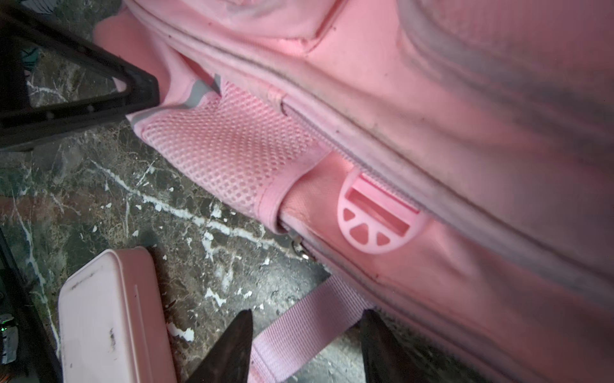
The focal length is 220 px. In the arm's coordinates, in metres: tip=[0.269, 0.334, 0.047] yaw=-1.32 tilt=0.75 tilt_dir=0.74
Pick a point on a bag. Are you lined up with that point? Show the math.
Bag: pixel (404, 129)
Going straight down, the gripper lands at: (320, 306)
Gap right in the picture ≈ 0.045 m
Gap up in the picture ≈ 0.067 m
Picture right, in the arm's axes = (cos(yaw), sin(yaw)) = (cos(-1.32), sin(-1.32)) = (0.248, -0.969)
Picture up, in the arm's axes = (-sin(yaw), cos(yaw)) = (0.969, 0.248)
Move = gap right × picture right + gap up × picture up = 0.045 × (0.248, -0.969) + 0.067 × (0.969, 0.248) = (0.076, -0.027) m
Target = tip + move = (0.269, 0.334) + (0.076, -0.027) = (0.345, 0.307) m
Distance to move = √(0.076² + (-0.027)²) = 0.081 m
Lined up (within 0.02 m)? 0.081 ≥ 0.02, so no
